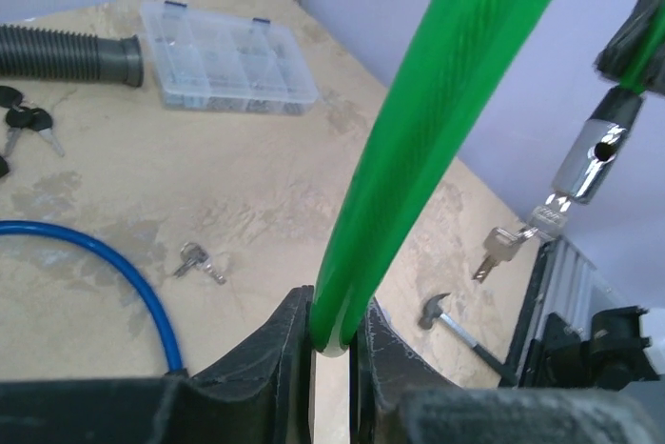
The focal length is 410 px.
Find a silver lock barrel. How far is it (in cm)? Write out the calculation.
Position in the image: (582, 171)
Endpoints: (579, 133), (617, 154)
Size in pixels = sqrt((617 - 579)^2 + (154 - 133)^2) = 43 px
Physical size ≈ 2.1 cm
Distance from the camera = focal length * physical size / size in pixels = 410 * 2.1 / 43 = 20.0 cm
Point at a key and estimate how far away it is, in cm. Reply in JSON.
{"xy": [39, 126], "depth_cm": 39.3}
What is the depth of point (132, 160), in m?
0.430
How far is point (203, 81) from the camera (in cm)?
48.0
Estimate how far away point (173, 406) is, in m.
0.036
